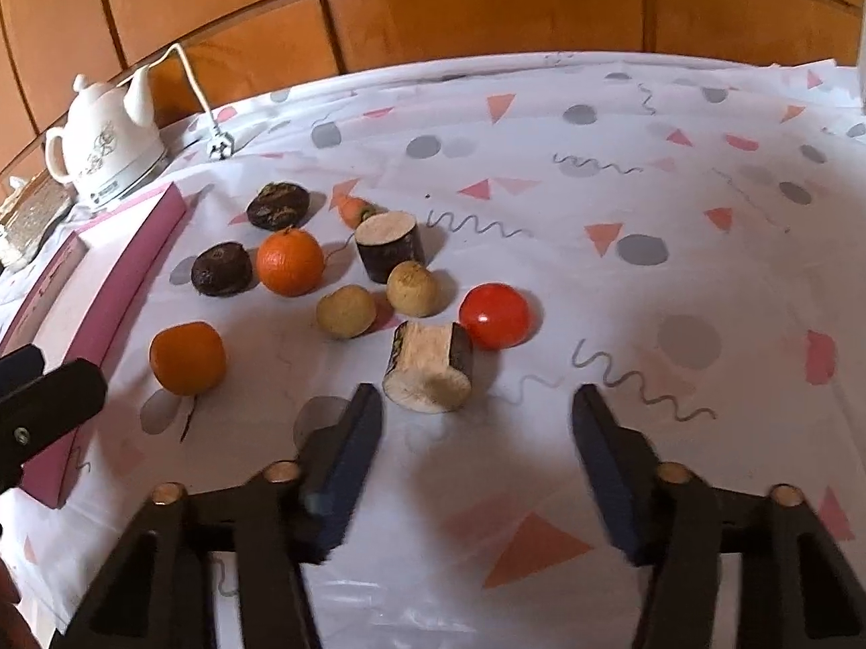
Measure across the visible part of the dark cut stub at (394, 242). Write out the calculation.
Actual span ≈ 3.4 cm
Edges: (359, 257), (418, 232)
Span in pixels = √((418 - 359)² + (257 - 232)²) = 64 px
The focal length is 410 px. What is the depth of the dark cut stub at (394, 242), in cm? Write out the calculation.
Distance = focal length · actual span / span in pixels = 410 · 3.4 / 64 = 21.8 cm
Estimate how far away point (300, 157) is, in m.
0.35
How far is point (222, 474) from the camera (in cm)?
14.0
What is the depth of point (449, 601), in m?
0.10
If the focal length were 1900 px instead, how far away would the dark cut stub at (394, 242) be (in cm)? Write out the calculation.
Distance = focal length · actual span / span in pixels = 1900 · 3.4 / 64 = 100.9 cm
